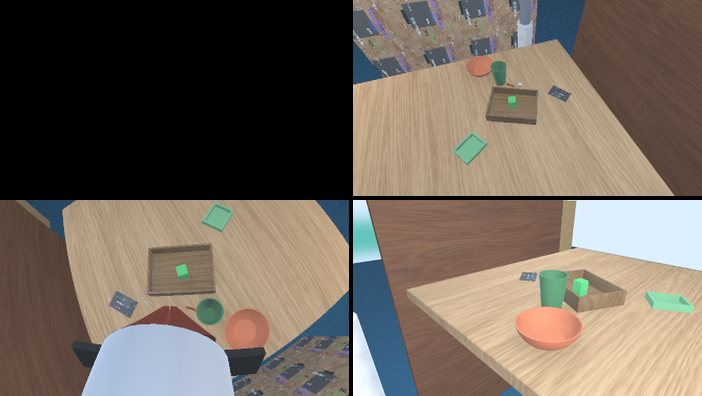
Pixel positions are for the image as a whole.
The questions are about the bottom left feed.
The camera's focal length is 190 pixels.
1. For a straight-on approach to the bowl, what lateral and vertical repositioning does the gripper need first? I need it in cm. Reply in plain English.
Shift 17.6cm right and 27.5cm down.
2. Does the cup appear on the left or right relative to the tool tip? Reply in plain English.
Looks like right.
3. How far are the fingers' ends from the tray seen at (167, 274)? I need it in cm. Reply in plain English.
I estimate 42.1cm.
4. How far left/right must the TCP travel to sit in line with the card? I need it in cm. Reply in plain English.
Estimate: 19.1cm left.
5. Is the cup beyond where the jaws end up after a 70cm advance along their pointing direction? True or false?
False.
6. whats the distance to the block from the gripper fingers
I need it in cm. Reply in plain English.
37.2cm from the fingertips.
